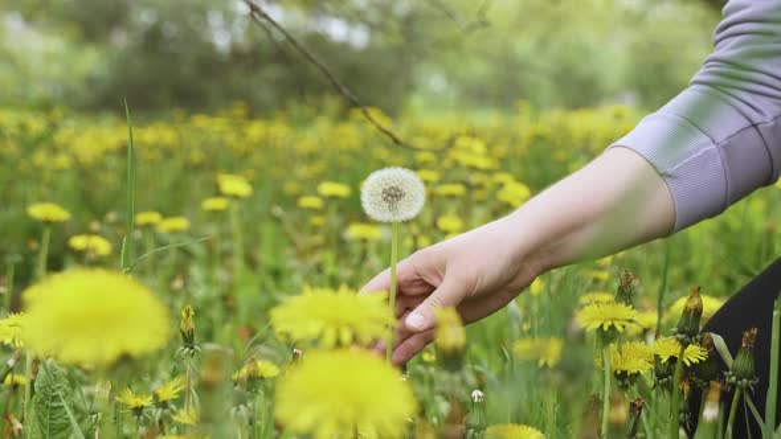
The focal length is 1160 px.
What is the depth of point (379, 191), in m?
0.53
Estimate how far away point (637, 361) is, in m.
0.52
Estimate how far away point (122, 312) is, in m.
0.37
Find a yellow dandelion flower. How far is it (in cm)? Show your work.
Location: (93, 318)
Edges: (25, 314), (167, 321)
Apparent size = √((167 − 25)² + (321 − 314)²) = 142 px
Actual size ≈ 4.5 cm
Distance = focal length × actual size / apparent size = 1160 × 4.5 / 142 = 36.8 cm
